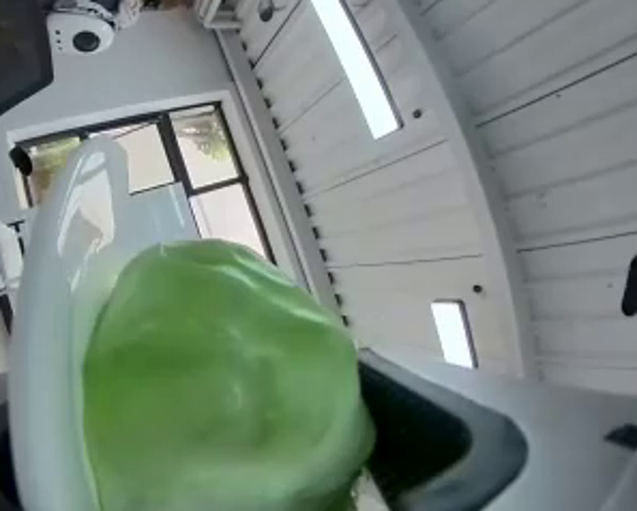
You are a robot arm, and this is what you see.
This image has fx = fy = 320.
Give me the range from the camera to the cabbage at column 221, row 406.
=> 8.2 centimetres
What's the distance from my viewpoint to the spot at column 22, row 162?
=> 178.8 centimetres
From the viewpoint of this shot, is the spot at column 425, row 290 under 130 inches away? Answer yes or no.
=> yes
